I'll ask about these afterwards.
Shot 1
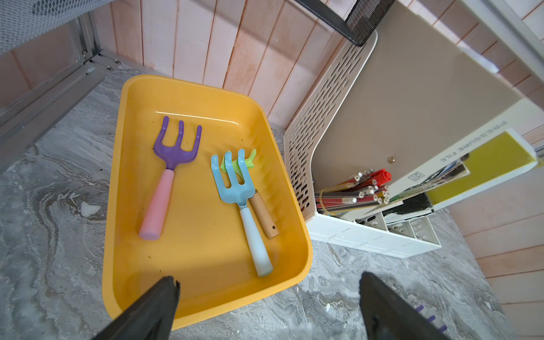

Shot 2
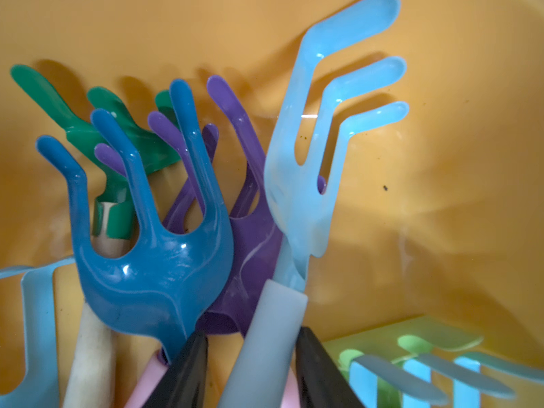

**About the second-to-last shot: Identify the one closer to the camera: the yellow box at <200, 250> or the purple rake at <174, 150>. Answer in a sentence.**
I'd say the yellow box.

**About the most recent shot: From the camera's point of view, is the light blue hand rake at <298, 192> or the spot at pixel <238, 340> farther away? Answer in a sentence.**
The more distant is the spot at pixel <238, 340>.

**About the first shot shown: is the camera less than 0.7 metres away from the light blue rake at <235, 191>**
Yes

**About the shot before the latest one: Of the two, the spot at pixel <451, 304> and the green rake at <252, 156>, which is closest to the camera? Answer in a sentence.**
It's the green rake at <252, 156>.

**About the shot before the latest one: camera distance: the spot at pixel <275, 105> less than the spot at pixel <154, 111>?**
No

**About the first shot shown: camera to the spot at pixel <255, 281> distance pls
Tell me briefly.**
0.281 metres, roughly.

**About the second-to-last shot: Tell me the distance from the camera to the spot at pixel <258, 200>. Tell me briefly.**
Depth: 0.340 metres.

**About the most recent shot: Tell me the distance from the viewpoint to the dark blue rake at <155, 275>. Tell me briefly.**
0.095 metres or so.

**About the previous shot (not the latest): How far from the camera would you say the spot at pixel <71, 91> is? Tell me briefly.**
Looks like 0.337 metres.

